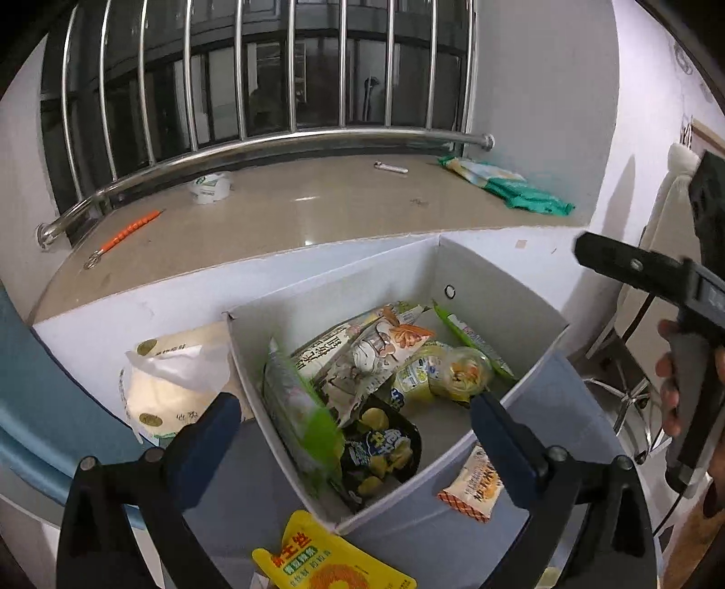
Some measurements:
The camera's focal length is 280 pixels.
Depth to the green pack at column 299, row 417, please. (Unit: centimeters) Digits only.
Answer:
19
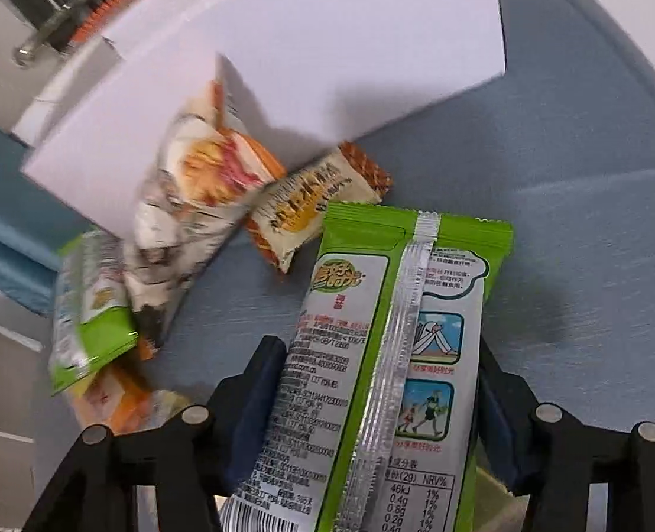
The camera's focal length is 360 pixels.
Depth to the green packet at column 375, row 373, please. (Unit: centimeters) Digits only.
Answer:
10
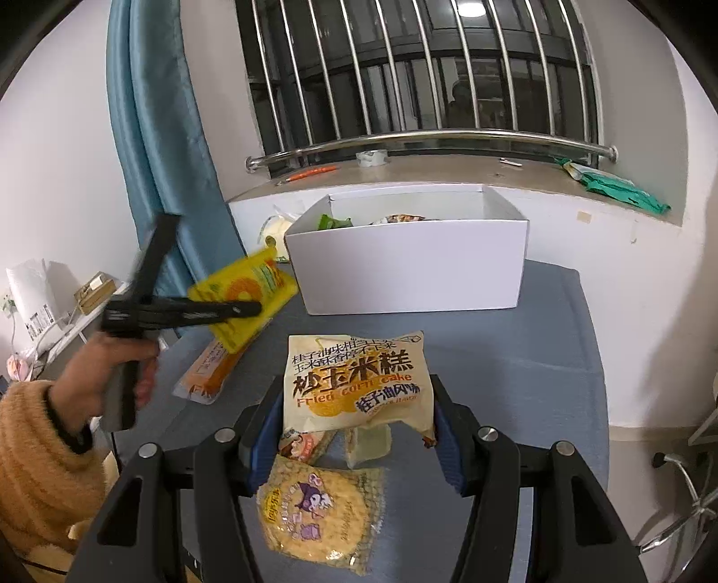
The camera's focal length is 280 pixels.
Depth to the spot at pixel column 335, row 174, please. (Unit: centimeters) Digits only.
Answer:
72
